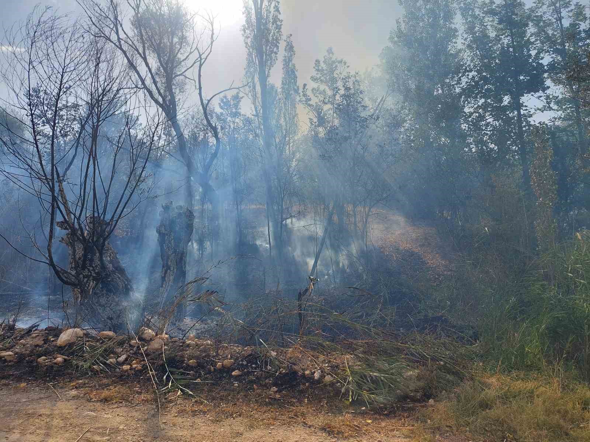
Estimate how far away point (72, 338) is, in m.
4.422
